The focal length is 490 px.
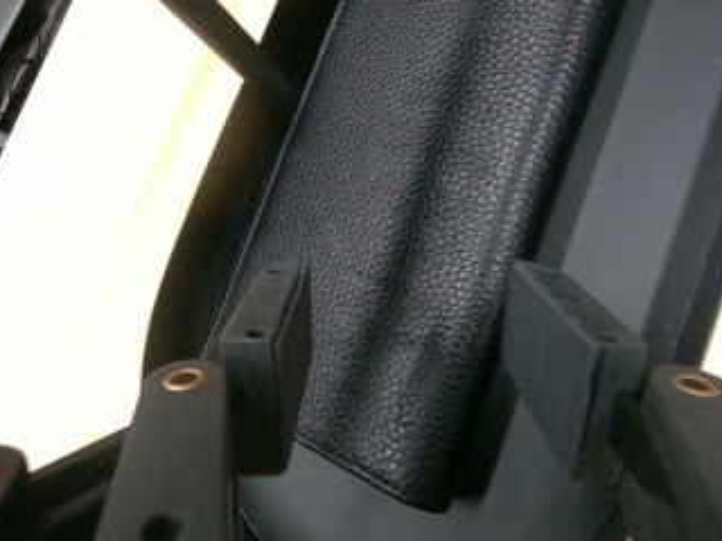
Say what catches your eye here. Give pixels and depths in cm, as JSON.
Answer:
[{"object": "wallet", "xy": [425, 170], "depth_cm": 14.9}]

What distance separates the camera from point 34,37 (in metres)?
1.34

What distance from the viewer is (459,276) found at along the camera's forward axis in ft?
0.46

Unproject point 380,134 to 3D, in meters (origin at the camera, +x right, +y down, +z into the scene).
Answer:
(0.006, -0.045, 0.161)

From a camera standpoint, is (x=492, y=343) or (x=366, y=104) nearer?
(x=492, y=343)

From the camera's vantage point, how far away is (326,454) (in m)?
0.14

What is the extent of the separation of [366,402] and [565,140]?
96mm

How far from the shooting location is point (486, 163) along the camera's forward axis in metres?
0.14

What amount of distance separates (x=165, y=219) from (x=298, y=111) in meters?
0.09

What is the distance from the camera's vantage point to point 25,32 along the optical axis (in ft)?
4.34

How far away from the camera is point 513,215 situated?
0.14 metres

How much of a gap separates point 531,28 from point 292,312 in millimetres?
119

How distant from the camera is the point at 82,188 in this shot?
0.26 metres

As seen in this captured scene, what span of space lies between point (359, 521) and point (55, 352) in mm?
171

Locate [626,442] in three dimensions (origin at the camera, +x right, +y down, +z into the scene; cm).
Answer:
(3.8, 2.5, 7.0)

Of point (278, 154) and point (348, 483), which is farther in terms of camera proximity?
point (278, 154)

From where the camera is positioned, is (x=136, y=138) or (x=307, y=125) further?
(x=136, y=138)

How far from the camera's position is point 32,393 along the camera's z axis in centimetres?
23.3
